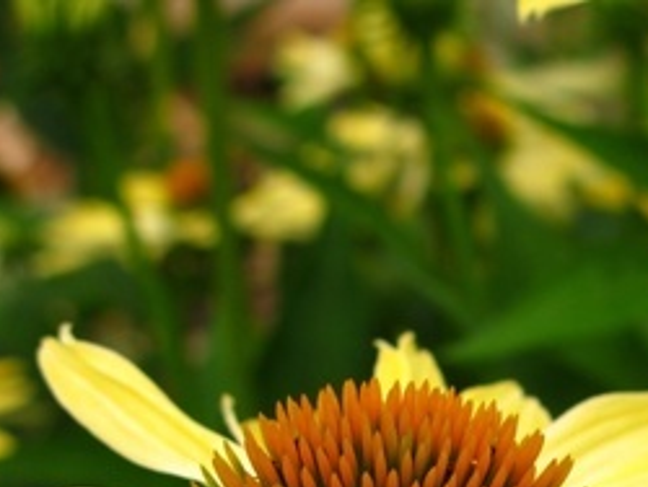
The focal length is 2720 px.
Q: What is the Euclidean distance between the sunlit petal at 125,407 and the point at 89,66? Measure in inches. Roughly is fine.
A: 5 inches
Q: Checking: how far is the point at 351,428 from the point at 636,262? Measure in inches. Roughly is fine.
A: 3 inches
Q: Quick one: the point at 89,66 or the sunlit petal at 125,407, which is farther out from the camera?
A: the point at 89,66
Q: Distance of the point at 146,433 from the lens? Measure in inches. Roughly is fine.
A: 10 inches
Q: Which one is deeper in the image, the point at 636,262 or the point at 351,428?
A: the point at 636,262
